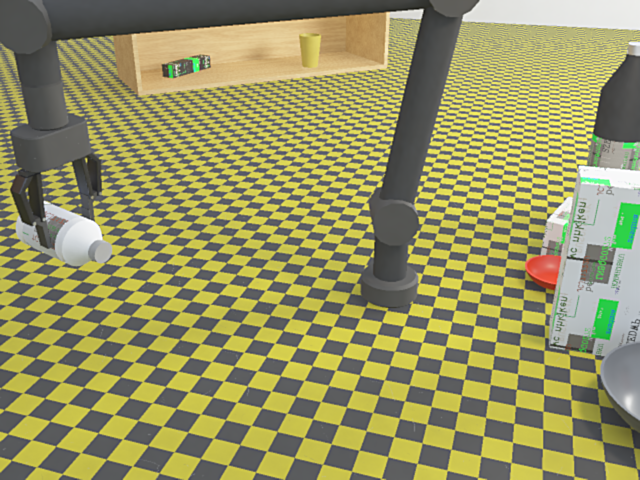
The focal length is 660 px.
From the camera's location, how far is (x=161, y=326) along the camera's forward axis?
35.41 inches

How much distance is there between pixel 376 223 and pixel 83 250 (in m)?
0.396

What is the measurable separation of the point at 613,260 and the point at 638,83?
45.3cm

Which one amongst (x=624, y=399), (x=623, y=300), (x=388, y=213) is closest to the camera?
(x=624, y=399)

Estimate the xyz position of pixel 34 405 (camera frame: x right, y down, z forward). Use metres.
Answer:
(-0.324, 0.188, 0.755)

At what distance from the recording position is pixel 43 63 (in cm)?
78.7

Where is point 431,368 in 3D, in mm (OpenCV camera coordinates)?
(138, 159, 820)

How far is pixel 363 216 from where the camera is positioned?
4.026 feet

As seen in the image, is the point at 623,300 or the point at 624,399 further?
the point at 623,300

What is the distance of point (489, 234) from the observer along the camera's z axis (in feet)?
3.810

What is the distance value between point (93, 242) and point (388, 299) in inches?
16.18

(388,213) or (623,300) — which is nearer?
(623,300)

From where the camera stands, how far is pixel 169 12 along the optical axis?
2.501 feet

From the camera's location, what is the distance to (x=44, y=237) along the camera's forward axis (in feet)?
2.906

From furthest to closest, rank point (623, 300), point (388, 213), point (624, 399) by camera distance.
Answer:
point (388, 213) → point (623, 300) → point (624, 399)

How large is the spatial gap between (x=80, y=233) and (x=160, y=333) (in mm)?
173

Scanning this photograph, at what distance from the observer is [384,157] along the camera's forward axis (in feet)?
4.994

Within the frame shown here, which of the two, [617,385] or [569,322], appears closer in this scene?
[617,385]

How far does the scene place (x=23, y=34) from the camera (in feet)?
2.476

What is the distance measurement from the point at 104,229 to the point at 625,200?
0.839m

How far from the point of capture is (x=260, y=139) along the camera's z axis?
1.638 m

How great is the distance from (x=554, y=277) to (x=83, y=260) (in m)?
0.692

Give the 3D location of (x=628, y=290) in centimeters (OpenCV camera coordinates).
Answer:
(37.0, 6.1, 79.7)
